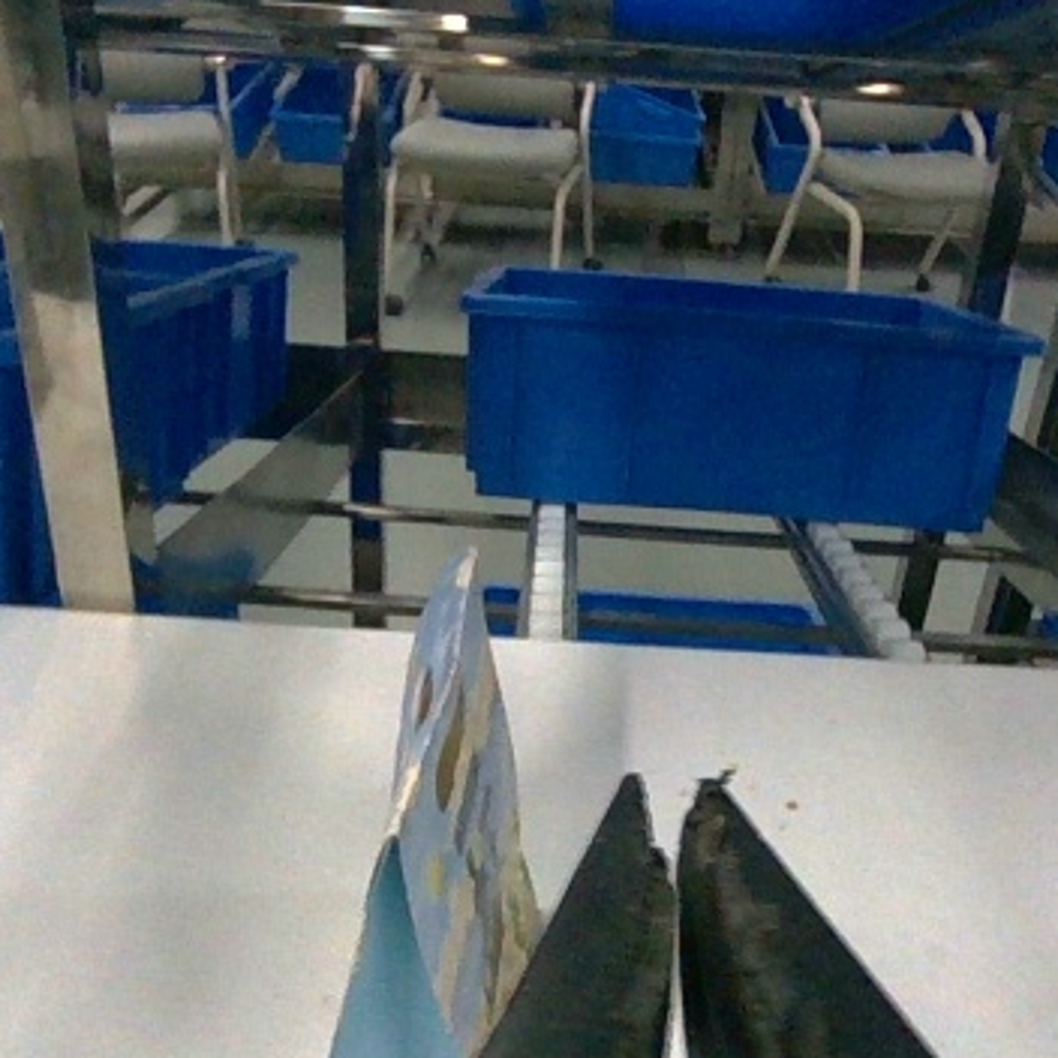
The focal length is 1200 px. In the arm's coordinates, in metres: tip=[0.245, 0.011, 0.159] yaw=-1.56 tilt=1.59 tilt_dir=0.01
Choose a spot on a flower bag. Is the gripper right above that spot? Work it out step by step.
Flower bag: pixel (446, 825)
Going straight down, the gripper lands: below the image
Error right in the image ≈ -0.035 m
Error up in the image ≈ 0.161 m
Image right, in the arm's axes = (cos(yaw), sin(yaw)) = (cos(-1.56), sin(-1.56)) = (0.011, -1.000)
Image up, in the arm's axes = (-sin(yaw), cos(yaw)) = (1.000, 0.011)
Move = error right · image right + error up · image up = -0.035 · (0.011, -1.000) + 0.161 · (1.000, 0.011) = (0.161, 0.037) m
Target = tip + move = (0.245, 0.011) + (0.161, 0.037) = (0.406, 0.048) m
Distance to move = √(0.161² + 0.037²) = 0.165 m
Lined up (within 0.02 m)? 0.165 ≥ 0.02, so no
